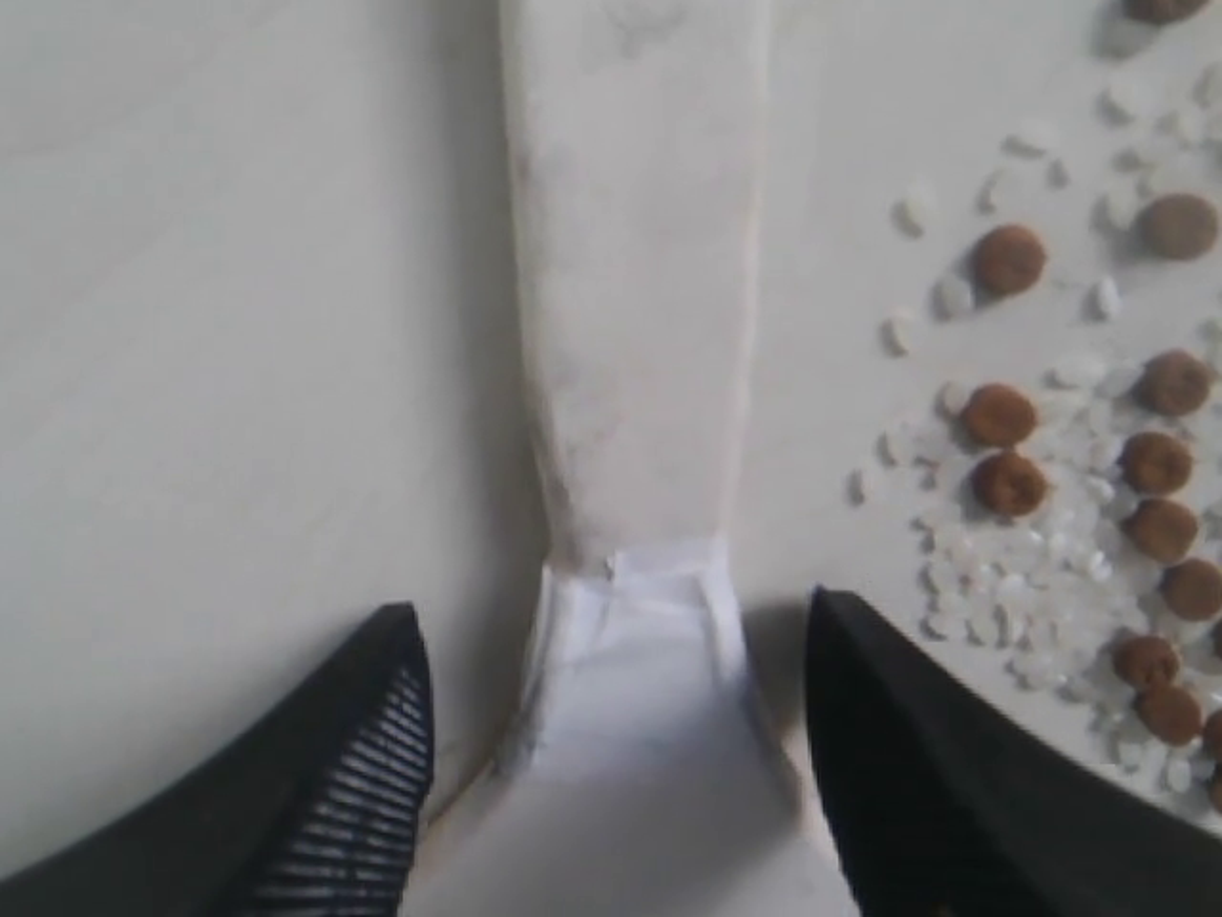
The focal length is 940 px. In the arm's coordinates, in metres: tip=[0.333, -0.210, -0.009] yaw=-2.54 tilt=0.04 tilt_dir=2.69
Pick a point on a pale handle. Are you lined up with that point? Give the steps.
Pale handle: at (642, 287)
Spot straight below the gripper: (620, 666)
Gap right in the image ≈ 0.002 m
Gap up in the image ≈ 0.051 m
Image right, in the arm's axes = (cos(yaw), sin(yaw)) = (cos(-2.54), sin(-2.54)) = (-0.824, -0.566)
Image up, in the arm's axes = (-sin(yaw), cos(yaw)) = (0.566, -0.824)
Move = gap right × image right + gap up × image up = 0.002 × (-0.824, -0.566) + 0.051 × (0.566, -0.824) = (0.027, -0.043) m
Goal = tip + move = (0.333, -0.210) + (0.027, -0.043) = (0.360, -0.253) m
Distance to move = √(0.027² + (-0.043)²) = 0.051 m
Lined up (within 0.02 m)? 0.051 ≥ 0.02, so no
